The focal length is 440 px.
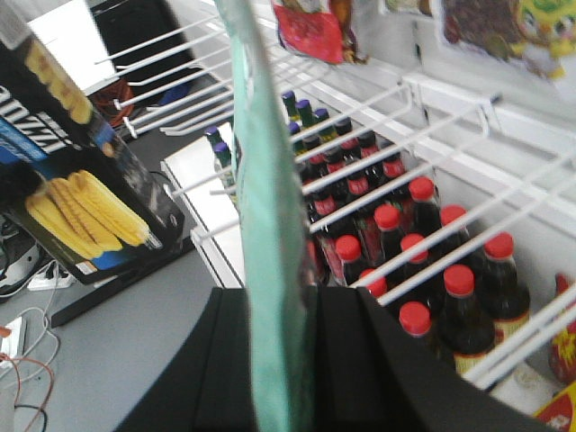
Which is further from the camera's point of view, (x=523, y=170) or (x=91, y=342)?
(x=91, y=342)

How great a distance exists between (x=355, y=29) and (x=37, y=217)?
40.8 centimetres

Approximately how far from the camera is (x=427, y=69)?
557 mm

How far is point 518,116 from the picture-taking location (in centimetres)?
43.8

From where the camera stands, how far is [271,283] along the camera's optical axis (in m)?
0.076

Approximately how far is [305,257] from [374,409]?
29 millimetres

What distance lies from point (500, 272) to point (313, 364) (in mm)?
510

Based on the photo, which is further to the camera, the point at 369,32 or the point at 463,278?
the point at 369,32

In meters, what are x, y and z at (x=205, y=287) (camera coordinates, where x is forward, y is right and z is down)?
(1.620, -0.305, 0.307)

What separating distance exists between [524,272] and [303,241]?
620mm

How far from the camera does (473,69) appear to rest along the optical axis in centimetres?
48.7

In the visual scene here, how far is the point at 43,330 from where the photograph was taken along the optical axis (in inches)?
67.40

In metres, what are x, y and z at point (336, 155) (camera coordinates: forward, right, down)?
(0.747, 0.080, -0.083)

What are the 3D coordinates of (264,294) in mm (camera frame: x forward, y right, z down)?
(76, -4, 16)

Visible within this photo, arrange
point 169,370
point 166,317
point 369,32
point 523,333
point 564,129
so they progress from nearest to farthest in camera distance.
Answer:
point 169,370, point 523,333, point 564,129, point 369,32, point 166,317

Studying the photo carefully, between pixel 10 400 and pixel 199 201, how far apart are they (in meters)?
1.044

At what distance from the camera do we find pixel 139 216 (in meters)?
0.297

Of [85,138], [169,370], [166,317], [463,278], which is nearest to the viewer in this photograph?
[169,370]

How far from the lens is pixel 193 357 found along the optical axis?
0.281ft

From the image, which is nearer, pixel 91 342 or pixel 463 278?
pixel 463 278

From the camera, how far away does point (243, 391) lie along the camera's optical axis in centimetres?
7.6

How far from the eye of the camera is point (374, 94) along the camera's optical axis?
0.693 meters

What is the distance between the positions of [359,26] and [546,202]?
311 millimetres
